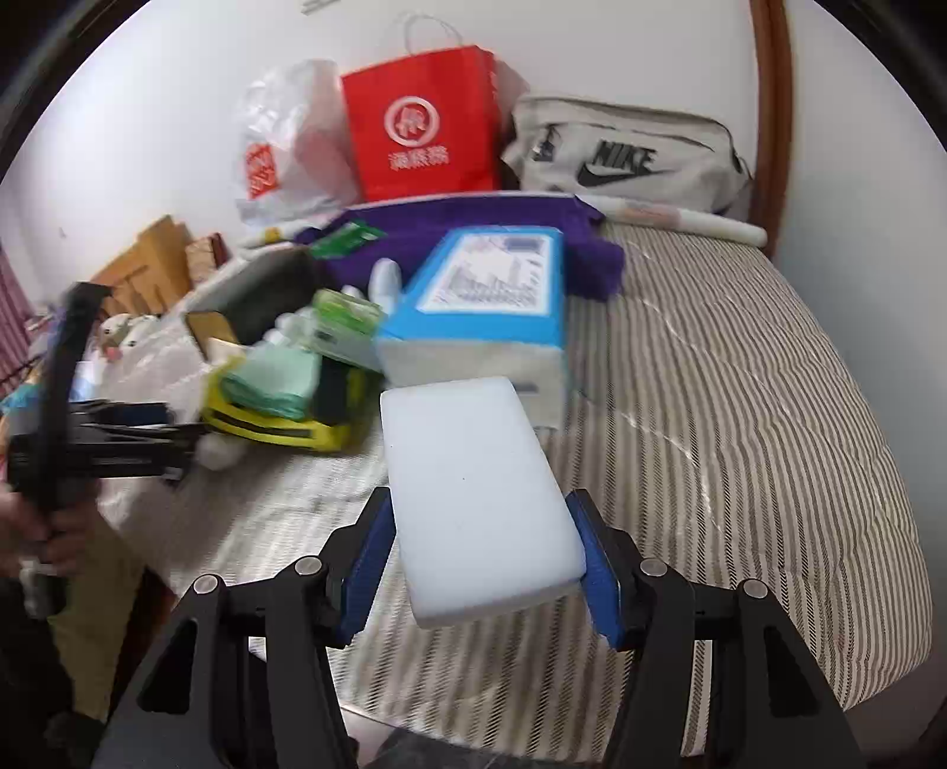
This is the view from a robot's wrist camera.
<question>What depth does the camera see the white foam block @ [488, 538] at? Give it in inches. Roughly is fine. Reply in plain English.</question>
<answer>The white foam block @ [488, 538] sits about 4 inches away.</answer>
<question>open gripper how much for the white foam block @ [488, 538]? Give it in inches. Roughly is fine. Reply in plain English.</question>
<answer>About 2 inches across.</answer>
